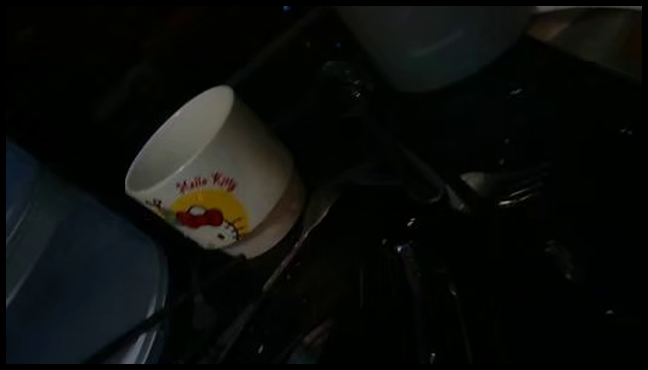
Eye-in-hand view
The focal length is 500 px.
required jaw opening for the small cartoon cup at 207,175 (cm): 11.1
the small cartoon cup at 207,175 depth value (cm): 27.1
